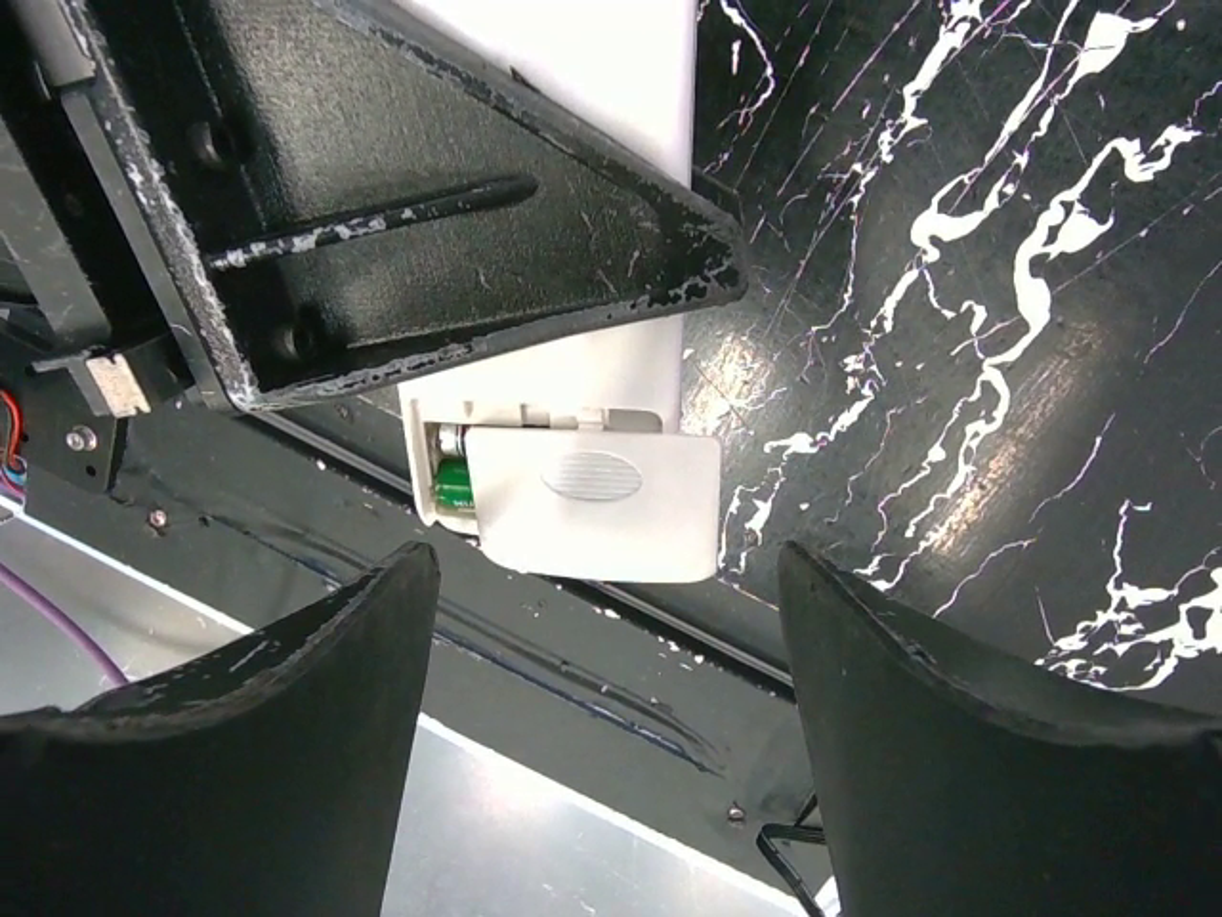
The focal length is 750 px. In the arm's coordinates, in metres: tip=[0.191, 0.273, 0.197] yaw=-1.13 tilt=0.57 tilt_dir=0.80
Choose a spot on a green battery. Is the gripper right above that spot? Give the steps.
Green battery: pixel (451, 482)
Spot straight below the gripper: (609, 564)
Gap right in the picture ≈ -0.032 m
Gap up in the picture ≈ 0.014 m
Picture right, in the arm's axes = (cos(yaw), sin(yaw)) = (cos(-1.13), sin(-1.13)) = (0.427, -0.904)
Picture up, in the arm's axes = (-sin(yaw), cos(yaw)) = (0.904, 0.427)
Move = gap right * picture right + gap up * picture up = -0.032 * (0.427, -0.904) + 0.014 * (0.904, 0.427) = (-0.001, 0.035) m
New position = tip + move = (0.191, 0.273) + (-0.001, 0.035) = (0.190, 0.308) m
Distance to move = sqrt((-0.001)^2 + 0.035^2) = 0.035 m
Lined up (within 0.02 m)? 0.035 >= 0.02, so no
